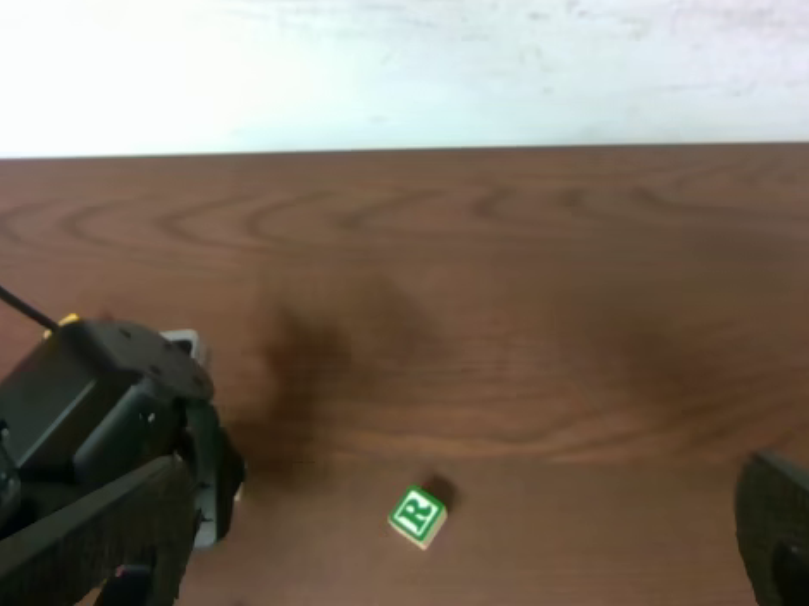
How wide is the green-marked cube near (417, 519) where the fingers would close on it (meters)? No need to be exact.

The real-world width of the green-marked cube near (417, 519) is close to 0.03 m.

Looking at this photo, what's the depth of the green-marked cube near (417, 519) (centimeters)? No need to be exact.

In camera coordinates, the green-marked cube near (417, 519) has a depth of 39 cm.

